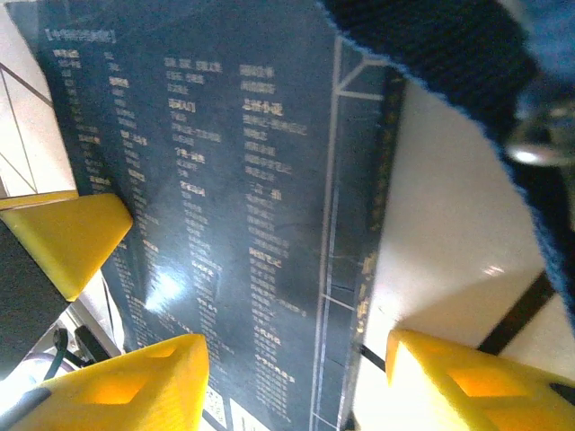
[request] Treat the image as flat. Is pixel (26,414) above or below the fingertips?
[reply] In the image, pixel (26,414) is below the fingertips.
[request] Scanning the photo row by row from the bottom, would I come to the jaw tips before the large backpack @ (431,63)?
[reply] Yes.
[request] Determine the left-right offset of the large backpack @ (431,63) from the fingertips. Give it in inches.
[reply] Close to 0.8 in to the right.
